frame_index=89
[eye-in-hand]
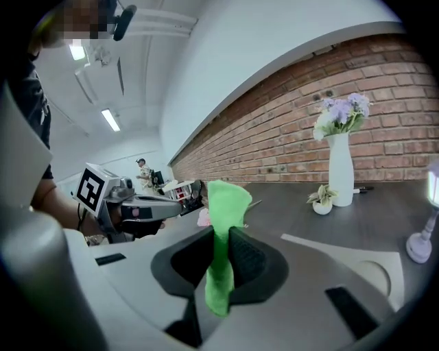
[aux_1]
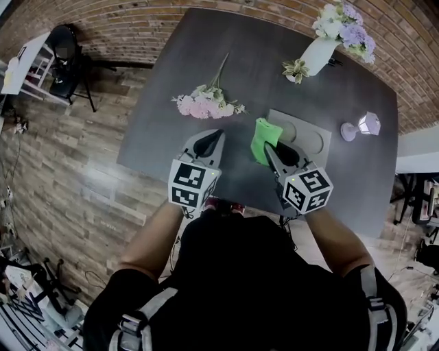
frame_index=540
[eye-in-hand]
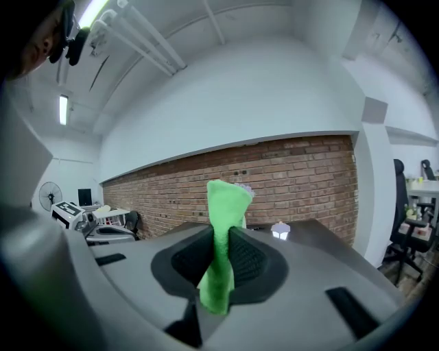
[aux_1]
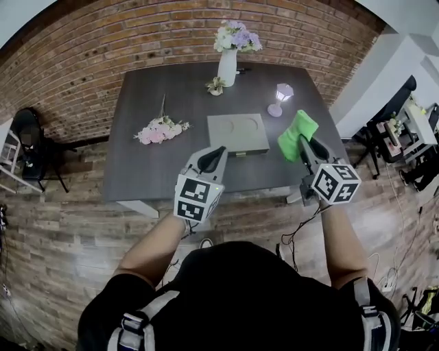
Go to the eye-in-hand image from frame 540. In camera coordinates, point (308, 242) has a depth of 0.40 metres.
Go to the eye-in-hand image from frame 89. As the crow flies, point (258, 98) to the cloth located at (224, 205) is 0.77 metres.
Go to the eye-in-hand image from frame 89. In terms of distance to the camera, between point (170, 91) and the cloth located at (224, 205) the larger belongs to point (170, 91).
